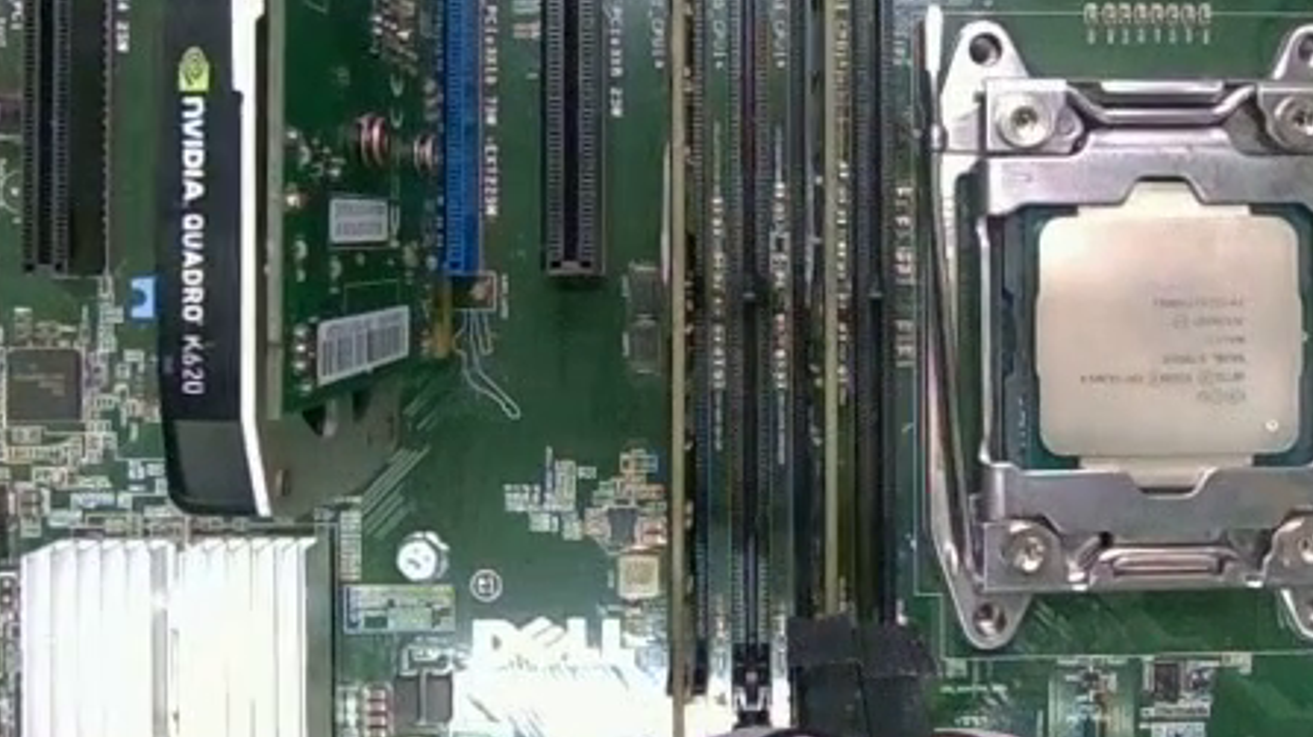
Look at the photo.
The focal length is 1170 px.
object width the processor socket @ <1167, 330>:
2 inches
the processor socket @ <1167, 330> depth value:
7 inches
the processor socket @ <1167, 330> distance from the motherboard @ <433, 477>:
5 inches
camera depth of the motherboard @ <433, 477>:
7 inches
